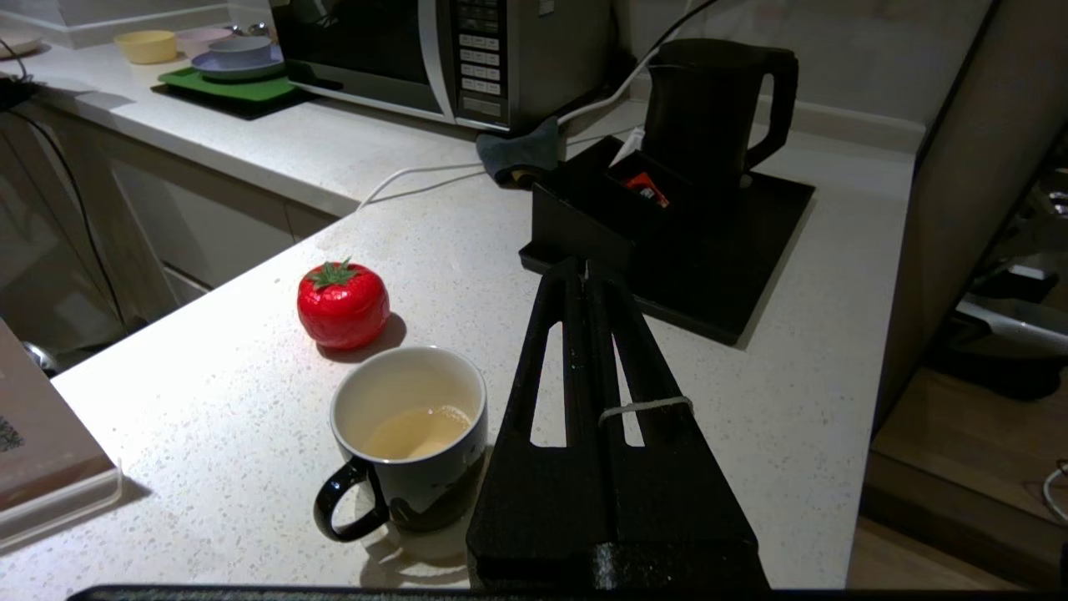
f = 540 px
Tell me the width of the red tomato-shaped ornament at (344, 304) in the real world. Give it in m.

0.07 m

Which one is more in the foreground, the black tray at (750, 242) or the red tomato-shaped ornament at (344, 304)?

the red tomato-shaped ornament

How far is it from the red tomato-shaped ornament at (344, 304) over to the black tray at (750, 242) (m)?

0.45 m

